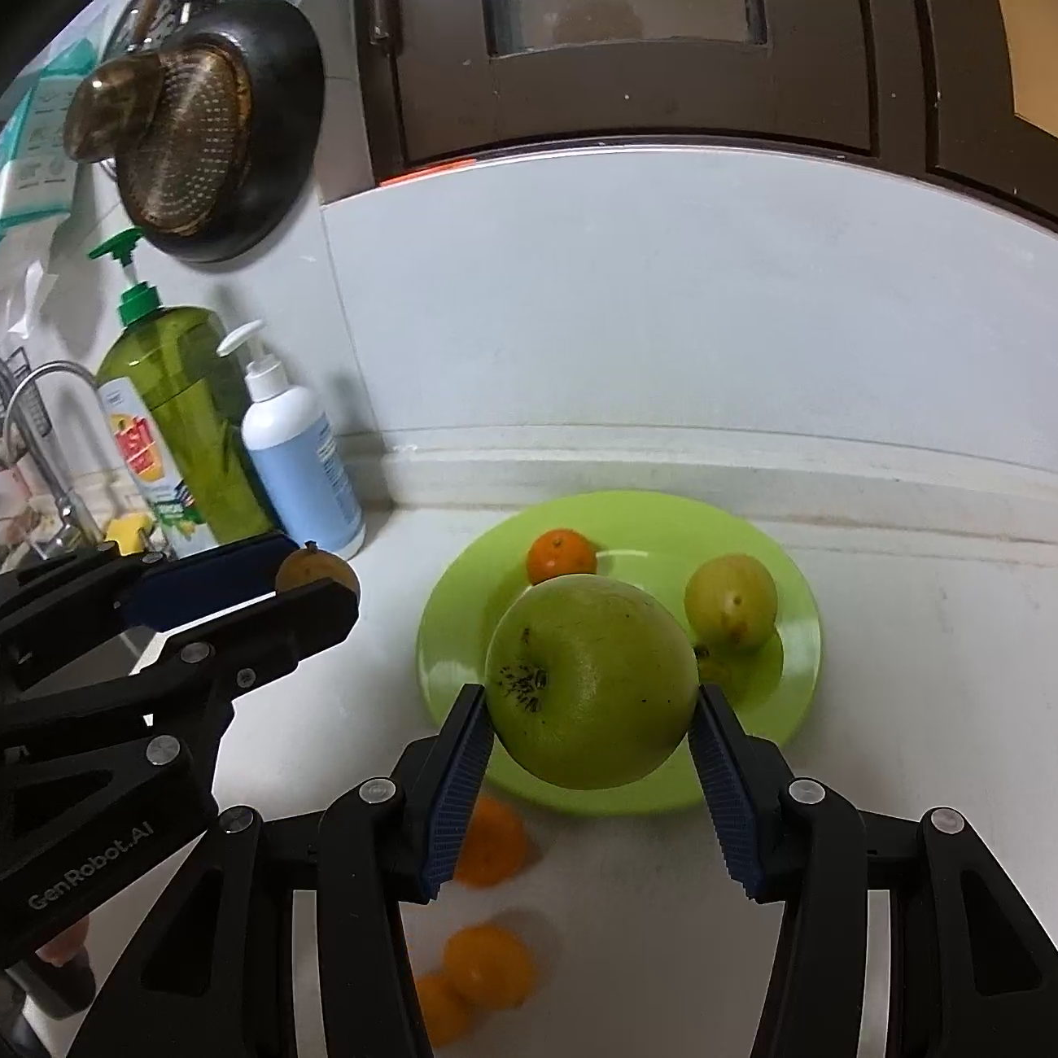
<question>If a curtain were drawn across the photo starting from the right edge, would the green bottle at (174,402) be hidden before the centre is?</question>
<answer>No</answer>
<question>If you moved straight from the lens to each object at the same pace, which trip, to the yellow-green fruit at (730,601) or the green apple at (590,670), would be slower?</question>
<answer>The yellow-green fruit</answer>
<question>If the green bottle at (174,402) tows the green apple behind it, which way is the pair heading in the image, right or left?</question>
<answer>Left</answer>
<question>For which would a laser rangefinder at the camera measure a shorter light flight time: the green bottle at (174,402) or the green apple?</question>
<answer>The green apple</answer>
